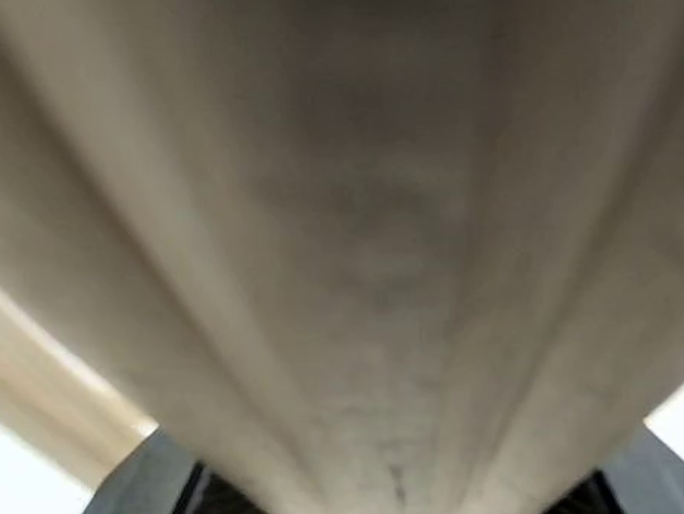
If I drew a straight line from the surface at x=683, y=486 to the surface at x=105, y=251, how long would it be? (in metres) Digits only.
0.071
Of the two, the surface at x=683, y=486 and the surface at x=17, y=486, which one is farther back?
surface at x=17, y=486
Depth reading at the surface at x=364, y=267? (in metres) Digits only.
0.041
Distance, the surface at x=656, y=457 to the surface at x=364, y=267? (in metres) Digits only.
0.049
